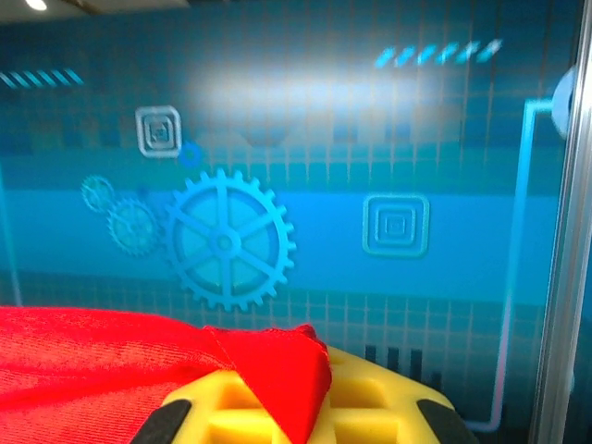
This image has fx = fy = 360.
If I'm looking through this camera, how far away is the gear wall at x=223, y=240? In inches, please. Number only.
28.4

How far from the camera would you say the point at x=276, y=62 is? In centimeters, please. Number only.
63.6

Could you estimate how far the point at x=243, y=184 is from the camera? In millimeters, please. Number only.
691

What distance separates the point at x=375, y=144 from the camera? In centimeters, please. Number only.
62.9

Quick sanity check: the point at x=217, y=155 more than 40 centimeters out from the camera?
Yes.

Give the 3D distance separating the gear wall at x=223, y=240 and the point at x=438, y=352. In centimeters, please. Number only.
46.5

